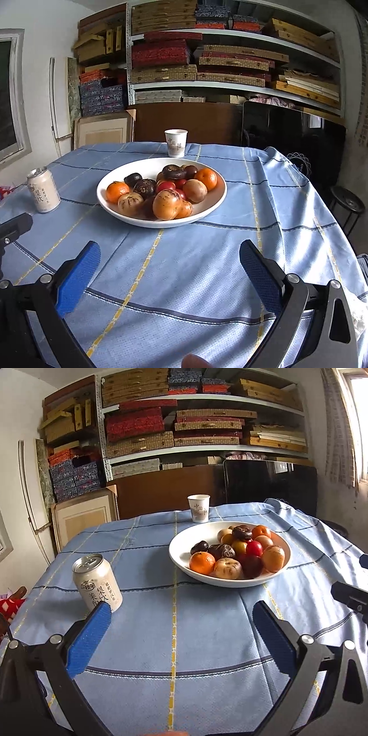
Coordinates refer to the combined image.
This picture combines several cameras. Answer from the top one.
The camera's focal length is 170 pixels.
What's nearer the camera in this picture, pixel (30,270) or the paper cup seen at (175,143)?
Pixel (30,270).
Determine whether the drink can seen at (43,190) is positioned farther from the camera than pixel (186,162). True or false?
False.
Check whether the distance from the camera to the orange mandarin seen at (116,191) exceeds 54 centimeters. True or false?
False.
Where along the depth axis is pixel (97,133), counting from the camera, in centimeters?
About 138.9 centimeters.
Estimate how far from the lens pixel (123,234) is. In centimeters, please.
About 25.8 centimeters.
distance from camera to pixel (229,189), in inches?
About 15.5 inches.
